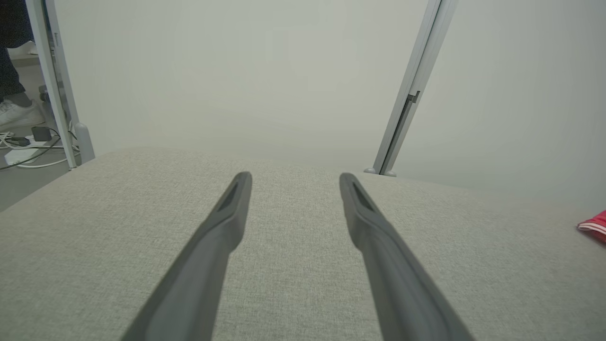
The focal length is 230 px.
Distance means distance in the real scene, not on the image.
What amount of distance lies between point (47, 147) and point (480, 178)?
5.730 feet

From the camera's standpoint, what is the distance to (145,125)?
727mm

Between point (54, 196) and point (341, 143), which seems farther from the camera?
point (341, 143)

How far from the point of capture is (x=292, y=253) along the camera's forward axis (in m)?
0.24

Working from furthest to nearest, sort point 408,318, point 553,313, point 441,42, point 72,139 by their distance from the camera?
point 72,139, point 441,42, point 553,313, point 408,318

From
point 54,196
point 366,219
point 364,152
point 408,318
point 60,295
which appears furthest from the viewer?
point 364,152

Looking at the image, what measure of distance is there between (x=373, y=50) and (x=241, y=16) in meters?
0.35

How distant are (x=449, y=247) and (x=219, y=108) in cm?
65.3

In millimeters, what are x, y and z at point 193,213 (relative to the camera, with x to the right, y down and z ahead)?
(-131, 60, 277)

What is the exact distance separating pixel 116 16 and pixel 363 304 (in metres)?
0.84

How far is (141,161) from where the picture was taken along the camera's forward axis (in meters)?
0.39

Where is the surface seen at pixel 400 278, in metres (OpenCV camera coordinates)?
(0.026, 0.031, 0.061)

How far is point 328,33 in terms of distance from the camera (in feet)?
1.94

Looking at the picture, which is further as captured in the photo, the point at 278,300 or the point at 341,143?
the point at 341,143

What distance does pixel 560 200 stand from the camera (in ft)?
2.57

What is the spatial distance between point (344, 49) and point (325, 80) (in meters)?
0.09

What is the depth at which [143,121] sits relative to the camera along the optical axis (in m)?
0.72

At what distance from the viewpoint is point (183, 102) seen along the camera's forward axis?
687 mm

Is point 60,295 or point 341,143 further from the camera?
point 341,143

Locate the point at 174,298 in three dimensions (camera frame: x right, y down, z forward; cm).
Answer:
(-3.1, 3.3, 5.5)

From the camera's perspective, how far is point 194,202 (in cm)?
29.5

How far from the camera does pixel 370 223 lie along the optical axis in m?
0.08

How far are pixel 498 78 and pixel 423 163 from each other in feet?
1.01
